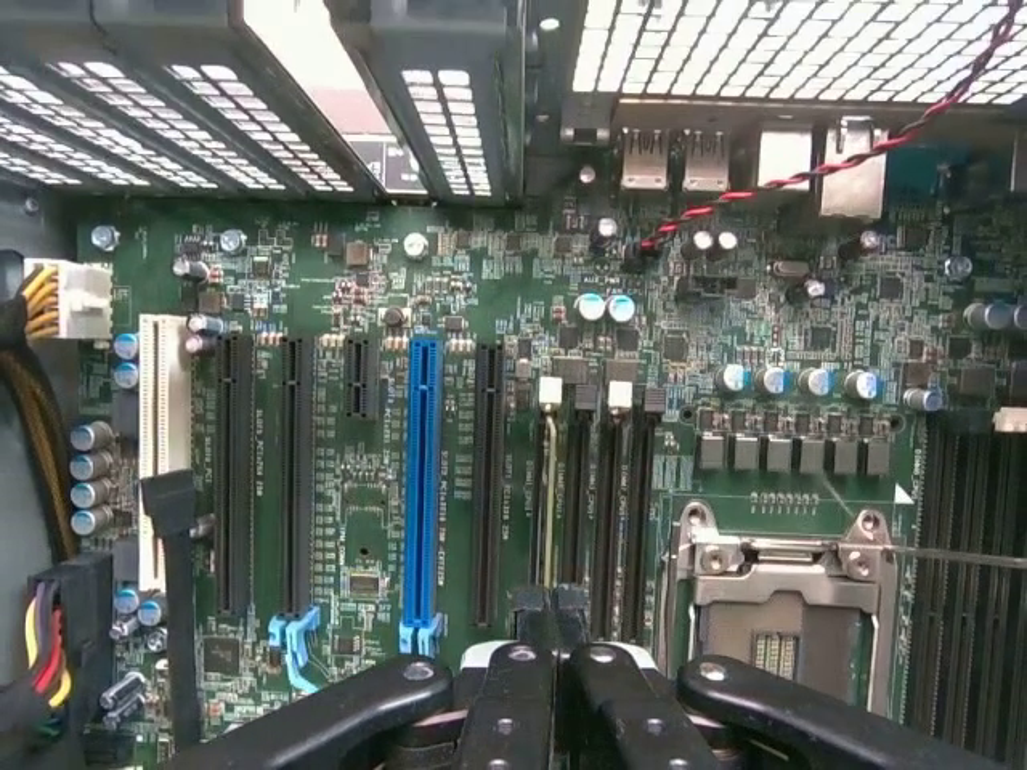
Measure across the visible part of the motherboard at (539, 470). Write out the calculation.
Real size ≈ 27.2 cm
Edge pixels: (80, 484), (927, 459)
Apparent size = √((927 − 80)² + (484 − 459)²) = 847 px
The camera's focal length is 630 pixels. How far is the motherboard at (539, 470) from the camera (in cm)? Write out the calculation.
Distance from the camera = focal length × real size ÷ apparent size = 630 × 27.2 ÷ 847 = 20.2 cm
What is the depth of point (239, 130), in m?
0.137
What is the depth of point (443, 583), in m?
0.207
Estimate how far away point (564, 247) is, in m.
0.199
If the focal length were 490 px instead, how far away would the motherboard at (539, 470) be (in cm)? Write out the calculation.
Distance from the camera = focal length × real size ÷ apparent size = 490 × 27.2 ÷ 847 = 15.7 cm
